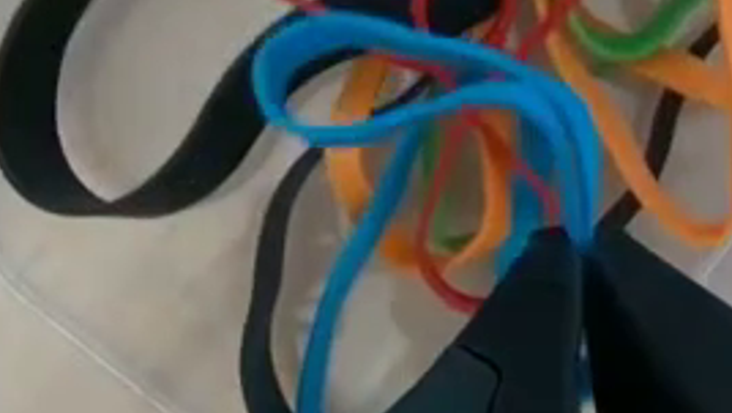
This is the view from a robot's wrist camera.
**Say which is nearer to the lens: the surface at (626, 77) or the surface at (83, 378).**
The surface at (626, 77)

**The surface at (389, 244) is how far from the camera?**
159 millimeters

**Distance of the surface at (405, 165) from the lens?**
148 millimeters

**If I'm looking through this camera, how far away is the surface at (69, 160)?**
169 millimeters

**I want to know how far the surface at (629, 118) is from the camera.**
152 millimeters

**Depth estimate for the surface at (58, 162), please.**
160 millimeters

